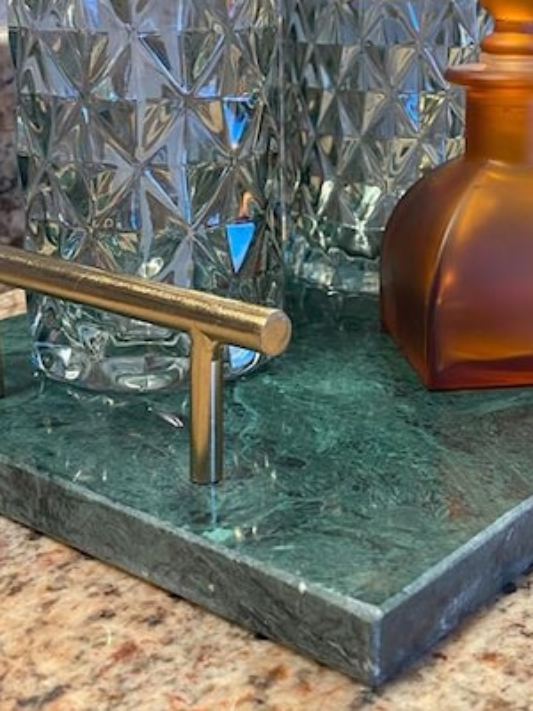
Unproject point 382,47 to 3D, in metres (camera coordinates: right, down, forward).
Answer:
(0.04, -0.12, 0.46)

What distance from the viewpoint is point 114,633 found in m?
0.29

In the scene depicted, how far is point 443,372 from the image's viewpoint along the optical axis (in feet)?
1.22

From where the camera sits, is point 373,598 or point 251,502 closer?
point 373,598

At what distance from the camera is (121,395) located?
38 cm

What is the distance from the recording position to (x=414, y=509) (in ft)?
0.98

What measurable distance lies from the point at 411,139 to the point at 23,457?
0.21 metres

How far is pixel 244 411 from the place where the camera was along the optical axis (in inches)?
14.3

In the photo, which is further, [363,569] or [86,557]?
[86,557]

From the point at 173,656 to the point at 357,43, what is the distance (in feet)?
0.87

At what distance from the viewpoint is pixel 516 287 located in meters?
0.36

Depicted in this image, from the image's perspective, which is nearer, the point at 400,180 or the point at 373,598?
the point at 373,598

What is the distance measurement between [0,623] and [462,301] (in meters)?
0.16

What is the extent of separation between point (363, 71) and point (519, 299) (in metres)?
0.14

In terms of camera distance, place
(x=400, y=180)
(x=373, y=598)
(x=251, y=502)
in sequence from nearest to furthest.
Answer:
(x=373, y=598) → (x=251, y=502) → (x=400, y=180)

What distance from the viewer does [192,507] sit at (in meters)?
0.30

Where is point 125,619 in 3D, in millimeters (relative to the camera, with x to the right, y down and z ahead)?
(-32, 60, 291)

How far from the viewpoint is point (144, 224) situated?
38 centimetres

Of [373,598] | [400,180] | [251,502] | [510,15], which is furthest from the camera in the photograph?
[400,180]

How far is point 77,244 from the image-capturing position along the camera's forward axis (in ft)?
1.28

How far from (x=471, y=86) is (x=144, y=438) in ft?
0.49

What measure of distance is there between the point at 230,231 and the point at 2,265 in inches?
3.1

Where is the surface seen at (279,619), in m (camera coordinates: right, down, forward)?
(0.00, 0.06, 0.27)
